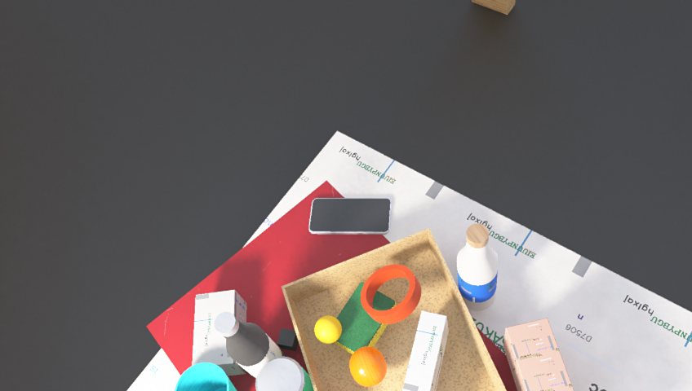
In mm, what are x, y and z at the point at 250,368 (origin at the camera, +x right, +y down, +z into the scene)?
(-144, 260, 981)

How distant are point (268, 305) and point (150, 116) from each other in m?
1.382

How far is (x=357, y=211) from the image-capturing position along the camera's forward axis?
3.896 feet

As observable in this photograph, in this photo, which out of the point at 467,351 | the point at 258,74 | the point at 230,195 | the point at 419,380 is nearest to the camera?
the point at 419,380

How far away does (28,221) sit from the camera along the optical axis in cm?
218.1

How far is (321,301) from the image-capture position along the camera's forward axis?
1120mm

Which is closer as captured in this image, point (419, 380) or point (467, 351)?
point (419, 380)

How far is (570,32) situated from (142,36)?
5.149ft

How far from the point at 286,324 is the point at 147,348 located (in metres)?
0.931

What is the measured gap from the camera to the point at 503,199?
1.920 m

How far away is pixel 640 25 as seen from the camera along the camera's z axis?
84.26 inches

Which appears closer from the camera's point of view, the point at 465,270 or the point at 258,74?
the point at 465,270

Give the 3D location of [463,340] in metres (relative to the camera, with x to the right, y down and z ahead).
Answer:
(0.187, 0.233, 1.046)

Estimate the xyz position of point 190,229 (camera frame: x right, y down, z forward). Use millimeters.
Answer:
(-488, 106, 2057)

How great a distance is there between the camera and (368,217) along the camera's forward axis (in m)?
1.178

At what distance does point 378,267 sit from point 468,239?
0.271 metres

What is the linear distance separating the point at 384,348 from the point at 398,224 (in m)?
0.226

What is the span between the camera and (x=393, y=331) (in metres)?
1.073

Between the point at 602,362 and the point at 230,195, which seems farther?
the point at 230,195

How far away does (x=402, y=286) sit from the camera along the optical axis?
3.636ft

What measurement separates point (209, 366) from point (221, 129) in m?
1.336

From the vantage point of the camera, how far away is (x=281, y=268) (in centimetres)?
116.7

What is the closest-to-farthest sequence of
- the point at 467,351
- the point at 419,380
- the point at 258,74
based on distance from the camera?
the point at 419,380 → the point at 467,351 → the point at 258,74
